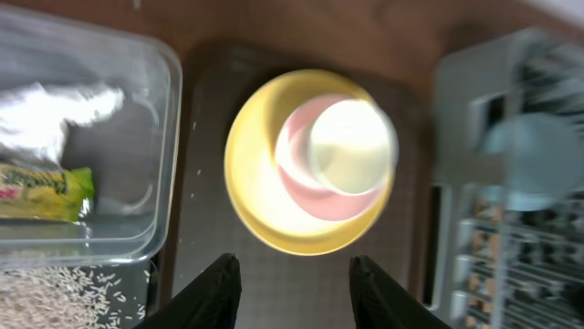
> Give the lateral move that would center the gripper on the plate at (297, 233). Use m.
0.003 to the right
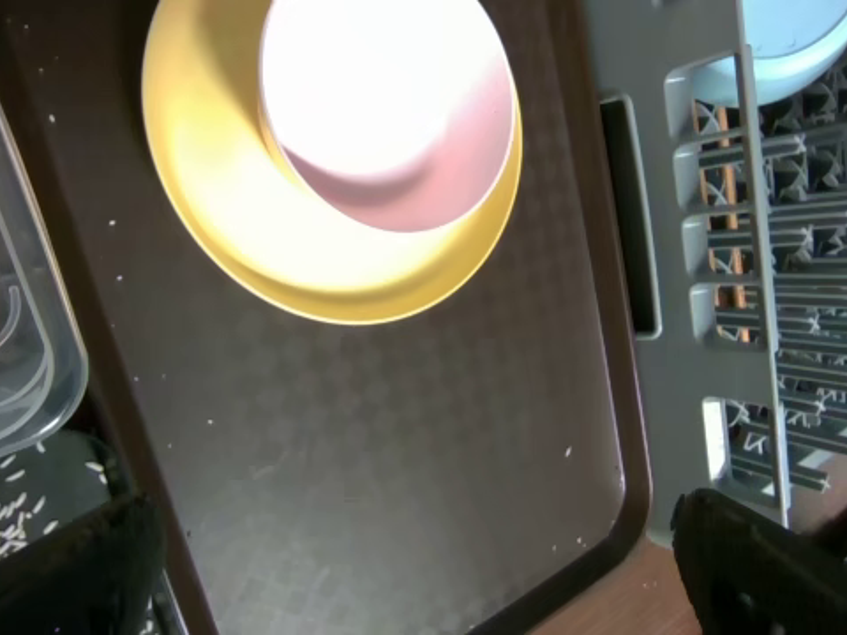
> Give the lateral move that would center the gripper on the bowl at (389, 113). Use m.
0.013 to the left
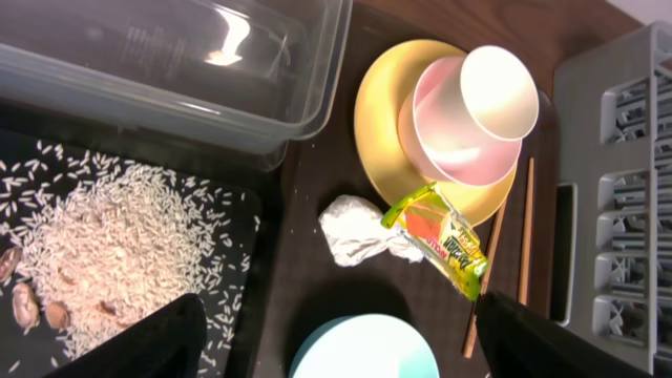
> Give the lateral move that would center the gripper on the yellow-green wrapper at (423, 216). Use m.
0.070 to the right
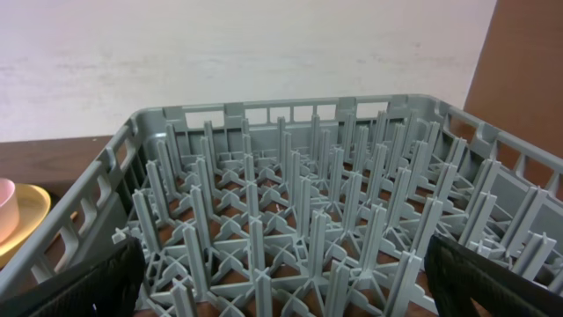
> Give the lateral move that would center the gripper on the yellow plate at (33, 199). Use m.
0.332 to the left
